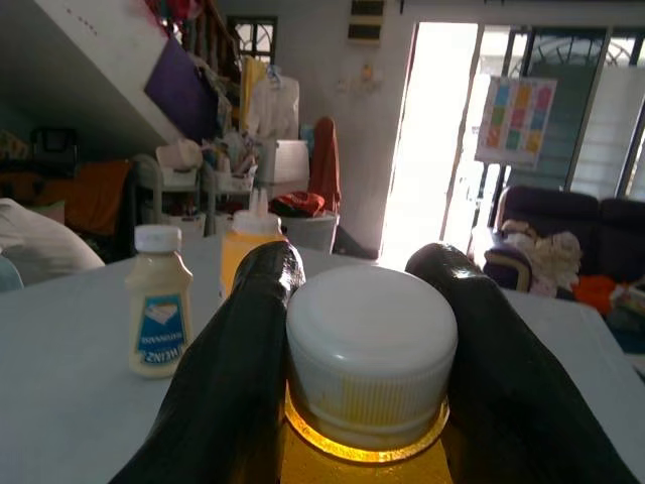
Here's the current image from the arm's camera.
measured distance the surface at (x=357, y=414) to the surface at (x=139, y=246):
0.341 m
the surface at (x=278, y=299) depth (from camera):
0.072 m
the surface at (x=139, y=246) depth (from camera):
0.358 m
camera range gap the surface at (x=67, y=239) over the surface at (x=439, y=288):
1.095 m
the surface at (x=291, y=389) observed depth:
0.066 m
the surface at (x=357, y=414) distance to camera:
0.061 m
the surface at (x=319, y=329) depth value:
0.063 m
